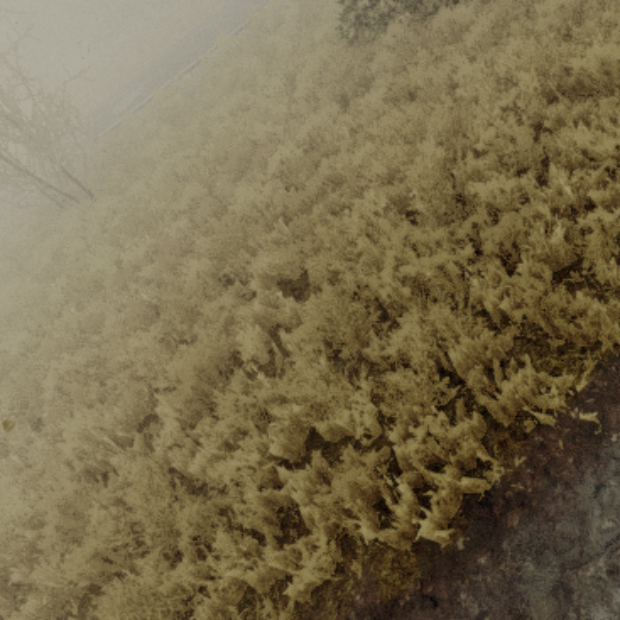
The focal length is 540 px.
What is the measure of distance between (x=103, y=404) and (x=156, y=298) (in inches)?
63.3

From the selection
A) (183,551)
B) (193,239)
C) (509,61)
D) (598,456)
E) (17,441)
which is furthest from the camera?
(193,239)

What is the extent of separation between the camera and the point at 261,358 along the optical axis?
235 inches

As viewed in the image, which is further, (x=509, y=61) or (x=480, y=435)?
(x=509, y=61)

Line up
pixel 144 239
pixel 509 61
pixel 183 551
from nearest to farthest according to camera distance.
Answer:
pixel 183 551, pixel 509 61, pixel 144 239

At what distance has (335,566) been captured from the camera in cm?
414

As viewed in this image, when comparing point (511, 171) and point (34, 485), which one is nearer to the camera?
point (511, 171)

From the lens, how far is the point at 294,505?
4671mm

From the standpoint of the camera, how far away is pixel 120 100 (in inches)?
807

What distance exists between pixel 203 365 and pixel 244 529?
173 centimetres

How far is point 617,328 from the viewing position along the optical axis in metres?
3.86

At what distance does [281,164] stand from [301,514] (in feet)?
17.6

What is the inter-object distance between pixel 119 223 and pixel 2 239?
673cm

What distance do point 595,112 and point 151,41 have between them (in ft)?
92.3

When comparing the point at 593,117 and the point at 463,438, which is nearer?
the point at 463,438

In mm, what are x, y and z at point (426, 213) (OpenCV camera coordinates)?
(1243, -1047, 5669)

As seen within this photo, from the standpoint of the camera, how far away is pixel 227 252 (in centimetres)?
712

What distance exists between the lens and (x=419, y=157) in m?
5.91

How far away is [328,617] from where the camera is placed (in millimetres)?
3980

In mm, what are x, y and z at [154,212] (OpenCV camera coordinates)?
(-2948, -1897, 10131)

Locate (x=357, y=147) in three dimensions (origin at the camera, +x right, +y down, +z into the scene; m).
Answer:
(0.66, -2.27, 7.28)

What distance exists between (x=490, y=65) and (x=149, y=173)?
7.72 metres

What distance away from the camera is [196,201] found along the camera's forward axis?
32.1 ft
